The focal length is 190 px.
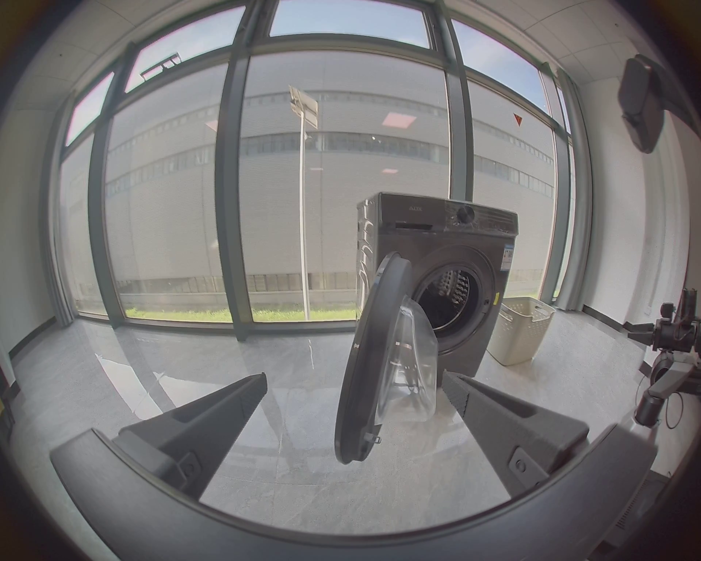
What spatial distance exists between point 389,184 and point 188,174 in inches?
50.90

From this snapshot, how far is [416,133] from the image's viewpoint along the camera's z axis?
996mm

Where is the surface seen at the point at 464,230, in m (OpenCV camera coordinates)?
(0.368, -0.159, 0.547)

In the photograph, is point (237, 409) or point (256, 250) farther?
point (256, 250)

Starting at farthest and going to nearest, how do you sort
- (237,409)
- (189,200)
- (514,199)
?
(514,199) → (189,200) → (237,409)

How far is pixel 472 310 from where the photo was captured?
0.687 meters

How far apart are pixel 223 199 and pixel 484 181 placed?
1661 mm

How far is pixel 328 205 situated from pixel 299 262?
0.400 m

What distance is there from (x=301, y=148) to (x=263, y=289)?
0.929 meters

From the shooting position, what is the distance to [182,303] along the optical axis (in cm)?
115.0

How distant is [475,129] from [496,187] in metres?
0.446

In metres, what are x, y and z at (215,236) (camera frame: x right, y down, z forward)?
(-0.858, -0.273, 1.037)

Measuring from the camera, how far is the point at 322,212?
1.101 metres

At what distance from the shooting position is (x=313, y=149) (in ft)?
3.202

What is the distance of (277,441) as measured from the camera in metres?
0.549

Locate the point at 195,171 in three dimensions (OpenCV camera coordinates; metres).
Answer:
(-0.982, -0.686, 0.885)

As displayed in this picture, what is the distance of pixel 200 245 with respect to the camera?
3.421 ft

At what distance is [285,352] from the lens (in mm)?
1069

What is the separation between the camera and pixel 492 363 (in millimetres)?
912

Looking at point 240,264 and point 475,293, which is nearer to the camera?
point 475,293

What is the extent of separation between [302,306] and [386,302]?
1.115 m

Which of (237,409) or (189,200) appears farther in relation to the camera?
(189,200)

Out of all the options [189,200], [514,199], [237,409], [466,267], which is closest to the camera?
[237,409]
